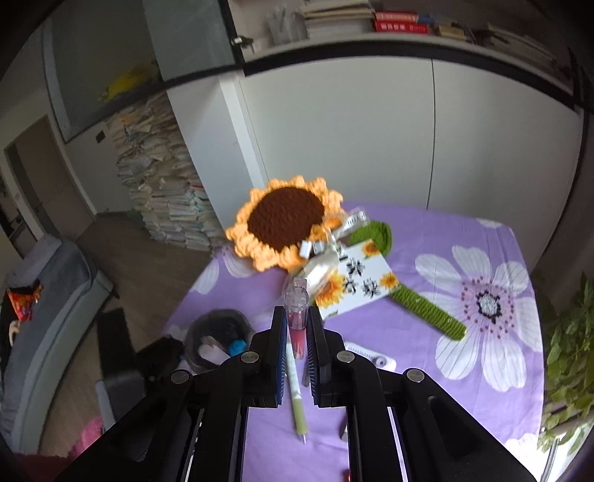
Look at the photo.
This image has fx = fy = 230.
Measured from the camera, the farther of the point at 315,74 and the point at 361,149 is the point at 361,149.
The estimated distance from the point at 123,285 to the point at 315,74 is 162.9 centimetres.
Weighing the point at 123,285 against the point at 208,92 for camera distance, the nearer is the point at 208,92.
Measured point to point, the point at 361,149 and the point at 208,92 are 47.1 centimetres apart.
Judging by eye, the point at 232,178 is 72.7 centimetres from the camera.
